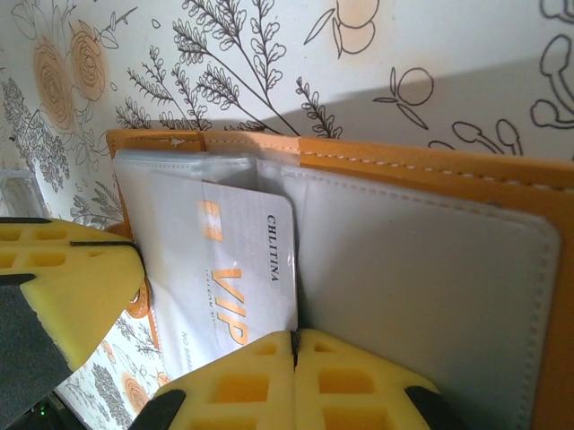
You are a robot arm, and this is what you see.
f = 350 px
- estimated depth of the point at (x=535, y=383): 0.057 m
- more distant of the point at (x=98, y=417) / the point at (x=359, y=391): the point at (x=98, y=417)
- est. distance the point at (x=291, y=347) to the point at (x=535, y=383): 0.047 m
- the point at (x=124, y=36)-the point at (x=419, y=218) closer to camera: the point at (x=419, y=218)
- sensor-to-point at (x=329, y=141) distance: 0.073 m
- the point at (x=291, y=347) depth value: 0.081 m
